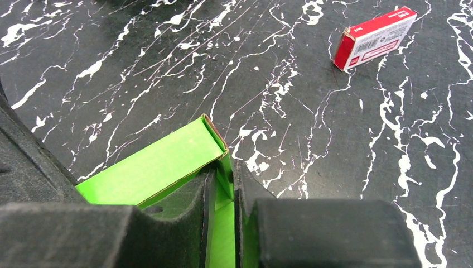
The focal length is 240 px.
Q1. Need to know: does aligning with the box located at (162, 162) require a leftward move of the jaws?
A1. yes

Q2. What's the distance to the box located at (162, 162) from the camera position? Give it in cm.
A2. 10.9

